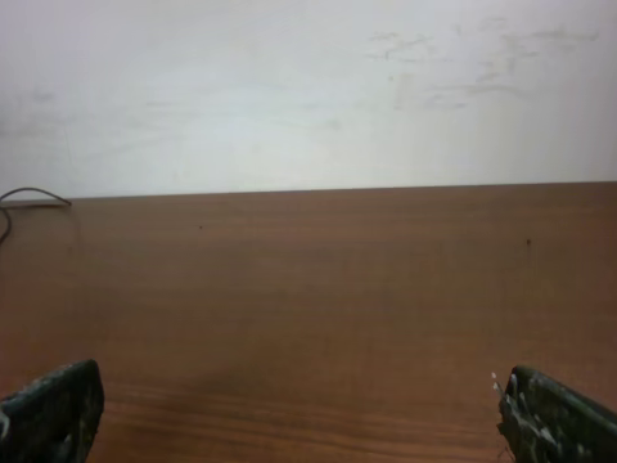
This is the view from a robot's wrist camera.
Prompt: depth from camera for the point at (214,189)
No need to be exact.
Response: Approximately 68 centimetres

Prompt: depth from camera for the point at (580,221)
No need to be exact.
Response: Approximately 47 centimetres

Prompt: depth from camera for the point at (8,245)
No need to be exact.
Response: Approximately 59 centimetres

Prompt: depth from camera for the point at (208,286)
No need to be exact.
Response: Approximately 44 centimetres

Prompt: depth from camera for the point at (345,421)
No need to be exact.
Response: Approximately 28 centimetres

Prompt: depth from camera for the point at (365,297)
No need to be exact.
Response: Approximately 39 centimetres

Prompt: In this picture, how far from the camera is the point at (201,112)? No need to be exact.
Response: Approximately 62 centimetres

Prompt: Can you estimate how far the point at (8,245) is from the point at (365,297)? No need to be exact.
Response: Approximately 52 centimetres

